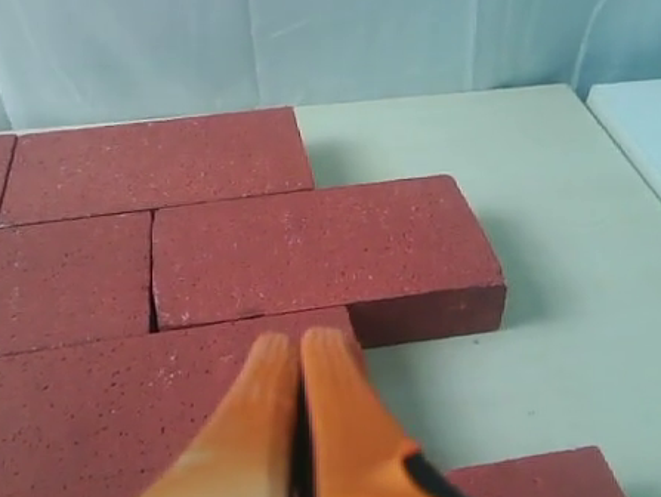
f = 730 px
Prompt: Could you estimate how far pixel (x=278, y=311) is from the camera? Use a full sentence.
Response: Pixel (x=278, y=311) lies at roughly 47.0cm from the camera.

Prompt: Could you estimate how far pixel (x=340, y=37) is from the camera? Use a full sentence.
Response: Pixel (x=340, y=37) lies at roughly 69.5cm from the camera.

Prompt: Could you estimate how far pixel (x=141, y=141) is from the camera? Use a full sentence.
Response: Pixel (x=141, y=141) lies at roughly 60.0cm from the camera.

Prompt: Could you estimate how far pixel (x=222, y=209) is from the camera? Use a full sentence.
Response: Pixel (x=222, y=209) lies at roughly 53.9cm from the camera.

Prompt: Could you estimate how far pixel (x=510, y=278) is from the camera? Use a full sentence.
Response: Pixel (x=510, y=278) lies at roughly 56.1cm from the camera.

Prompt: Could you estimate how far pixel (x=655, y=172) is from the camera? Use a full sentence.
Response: Pixel (x=655, y=172) lies at roughly 63.5cm from the camera.

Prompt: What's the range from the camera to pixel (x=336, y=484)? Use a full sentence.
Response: From the lens, pixel (x=336, y=484) is about 7.6cm away.

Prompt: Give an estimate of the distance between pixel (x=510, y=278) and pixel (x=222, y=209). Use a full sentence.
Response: In the real scene, pixel (x=510, y=278) and pixel (x=222, y=209) are separated by 22.4cm, point to point.

